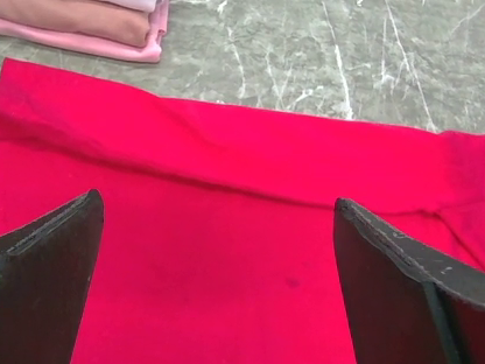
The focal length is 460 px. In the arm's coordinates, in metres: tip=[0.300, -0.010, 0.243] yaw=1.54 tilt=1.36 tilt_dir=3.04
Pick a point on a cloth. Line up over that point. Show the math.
Cloth: at (215, 327)
Spot straight below the gripper: (126, 303)
Error right in the image ≈ 0.070 m
Error up in the image ≈ -0.013 m
Image right, in the arm's axes = (cos(yaw), sin(yaw)) = (cos(1.54), sin(1.54)) = (0.031, 1.000)
Image up, in the arm's axes = (-sin(yaw), cos(yaw)) = (-1.000, 0.031)
Move = error right × image right + error up × image up = 0.070 × (0.031, 1.000) + (-0.013) × (-1.000, 0.031) = (0.015, 0.070) m
Target = tip + move = (0.300, -0.010) + (0.015, 0.070) = (0.315, 0.060) m
Length of the move = √(0.015² + 0.070²) = 0.072 m
Lined up to begin with (within 0.02 m)? 0.072 ≥ 0.02, so no
